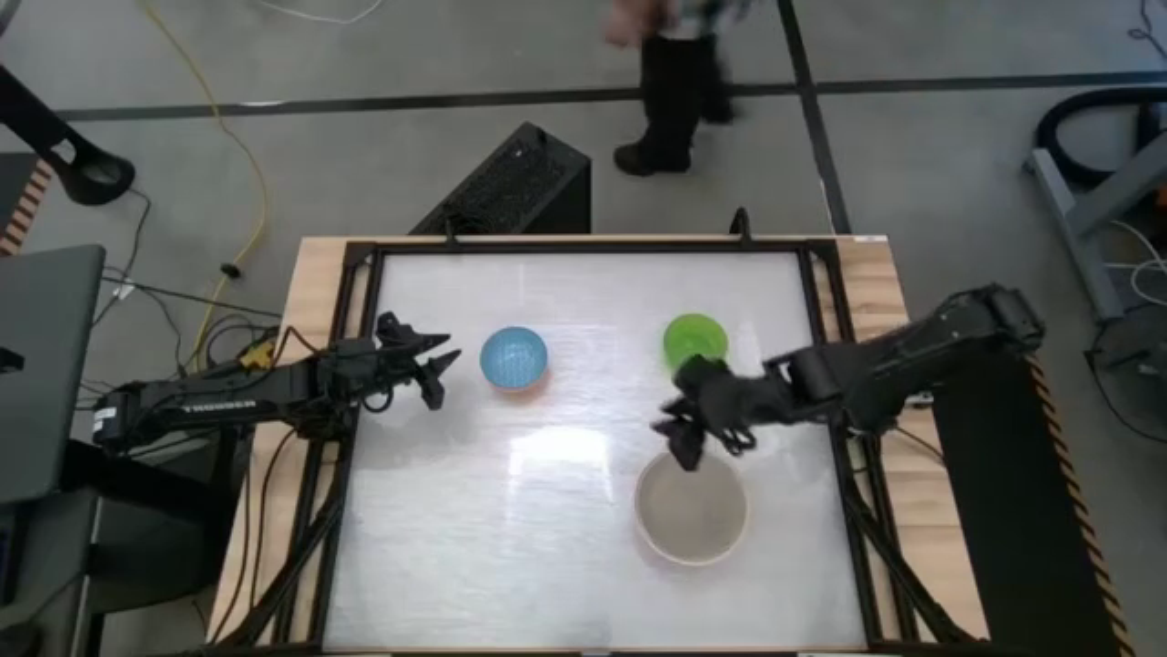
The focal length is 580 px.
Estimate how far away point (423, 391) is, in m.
0.92
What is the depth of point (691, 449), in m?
0.74
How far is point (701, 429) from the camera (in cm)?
77.7
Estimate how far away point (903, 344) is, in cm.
66.8
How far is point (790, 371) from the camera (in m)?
0.70
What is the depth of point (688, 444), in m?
0.74
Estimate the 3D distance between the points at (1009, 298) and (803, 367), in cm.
26.4
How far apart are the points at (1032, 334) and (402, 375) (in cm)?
85.8
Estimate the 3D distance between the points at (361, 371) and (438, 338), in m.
0.20
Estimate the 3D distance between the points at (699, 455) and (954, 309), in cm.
34.4
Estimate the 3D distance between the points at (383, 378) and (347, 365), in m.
0.10
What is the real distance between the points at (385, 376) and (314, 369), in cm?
10.3
